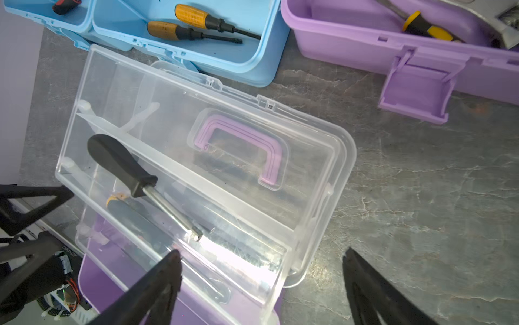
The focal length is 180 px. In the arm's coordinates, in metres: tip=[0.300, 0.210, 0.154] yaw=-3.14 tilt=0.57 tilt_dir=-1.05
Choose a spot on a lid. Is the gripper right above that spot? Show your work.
Lid: pixel (251, 165)
Spot straight below the gripper: (295, 204)
Gap right in the picture ≈ -0.060 m
Gap up in the picture ≈ 0.047 m
Picture right, in the arm's axes = (cos(yaw), sin(yaw)) = (cos(-3.14), sin(-3.14)) = (-1.000, -0.002)
Picture up, in the arm's axes = (-sin(yaw), cos(yaw)) = (0.002, -1.000)
Move = gap right * picture right + gap up * picture up = -0.060 * (-1.000, -0.002) + 0.047 * (0.002, -1.000) = (0.060, -0.047) m
Goal = tip + move = (0.300, 0.210) + (0.060, -0.047) = (0.360, 0.163) m
Length of the move = sqrt(0.060^2 + (-0.047)^2) = 0.076 m
Lined up (within 0.02 m)? 0.076 >= 0.02, so no
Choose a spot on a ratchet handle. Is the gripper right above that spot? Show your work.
Ratchet handle: pixel (109, 152)
Spot straight below the gripper: (295, 204)
Gap right in the picture ≈ -0.143 m
Gap up in the picture ≈ 0.056 m
Picture right, in the arm's axes = (cos(yaw), sin(yaw)) = (cos(-3.14), sin(-3.14)) = (-1.000, -0.002)
Picture up, in the arm's axes = (-sin(yaw), cos(yaw)) = (0.002, -1.000)
Move = gap right * picture right + gap up * picture up = -0.143 * (-1.000, -0.002) + 0.056 * (0.002, -1.000) = (0.143, -0.056) m
Goal = tip + move = (0.300, 0.210) + (0.143, -0.056) = (0.443, 0.154) m
Length of the move = sqrt(0.143^2 + (-0.056)^2) = 0.154 m
Lined up (within 0.02 m)? 0.154 >= 0.02, so no
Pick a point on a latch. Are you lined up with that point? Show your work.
Latch: pixel (420, 80)
Spot straight below the gripper: (295, 204)
Gap right in the picture ≈ 0.111 m
Gap up in the picture ≈ 0.116 m
Picture right, in the arm's axes = (cos(yaw), sin(yaw)) = (cos(-3.14), sin(-3.14)) = (-1.000, -0.002)
Picture up, in the arm's axes = (-sin(yaw), cos(yaw)) = (0.002, -1.000)
Move = gap right * picture right + gap up * picture up = 0.111 * (-1.000, -0.002) + 0.116 * (0.002, -1.000) = (-0.111, -0.116) m
Goal = tip + move = (0.300, 0.210) + (-0.111, -0.116) = (0.189, 0.094) m
Length of the move = sqrt((-0.111)^2 + (-0.116)^2) = 0.161 m
Lined up (within 0.02 m)? 0.161 >= 0.02, so no
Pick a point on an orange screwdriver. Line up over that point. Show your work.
Orange screwdriver: pixel (190, 15)
Spot straight below the gripper: (295, 204)
Gap right in the picture ≈ -0.150 m
Gap up in the picture ≈ 0.249 m
Picture right, in the arm's axes = (cos(yaw), sin(yaw)) = (cos(-3.14), sin(-3.14)) = (-1.000, -0.002)
Picture up, in the arm's axes = (-sin(yaw), cos(yaw)) = (0.002, -1.000)
Move = gap right * picture right + gap up * picture up = -0.150 * (-1.000, -0.002) + 0.249 * (0.002, -1.000) = (0.150, -0.249) m
Goal = tip + move = (0.300, 0.210) + (0.150, -0.249) = (0.450, -0.039) m
Length of the move = sqrt(0.150^2 + (-0.249)^2) = 0.291 m
Lined up already (within 0.02 m)? 0.291 >= 0.02, so no
